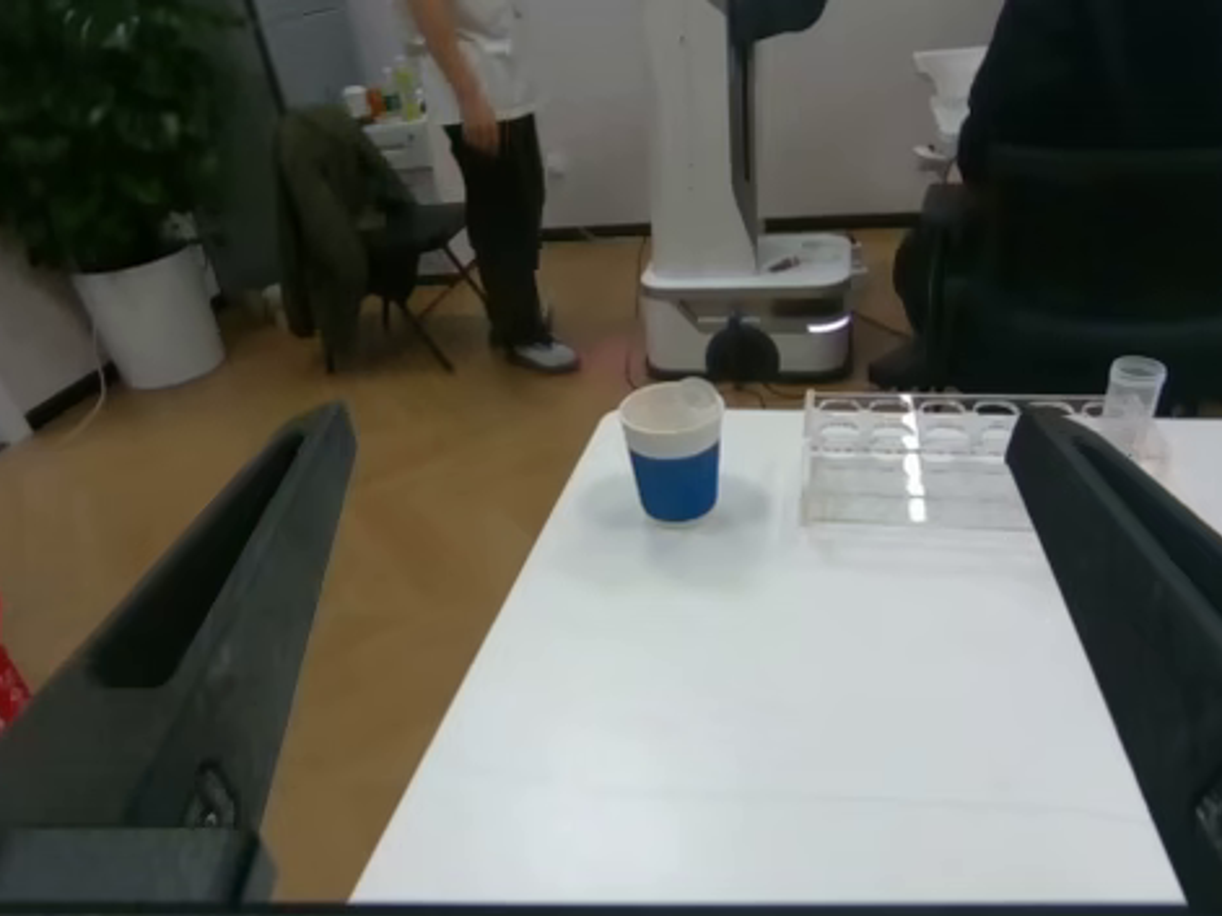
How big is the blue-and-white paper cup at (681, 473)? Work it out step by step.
Real span ≈ 10.5 cm
Edges: (667, 385), (690, 521)
Span in pixels = √((690 − 667)² + (521 − 385)²) = 138 px
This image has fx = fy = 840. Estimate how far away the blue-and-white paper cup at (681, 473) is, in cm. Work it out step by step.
Depth = focal length × real span ÷ span in pixels = 840 × 10.5 ÷ 138 = 63.9 cm
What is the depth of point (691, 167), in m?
2.11
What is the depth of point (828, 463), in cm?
68.7
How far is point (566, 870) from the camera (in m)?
0.42
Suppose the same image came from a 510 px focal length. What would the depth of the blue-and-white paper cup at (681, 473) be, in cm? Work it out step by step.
Depth = focal length × real span ÷ span in pixels = 510 × 10.5 ÷ 138 = 38.8 cm
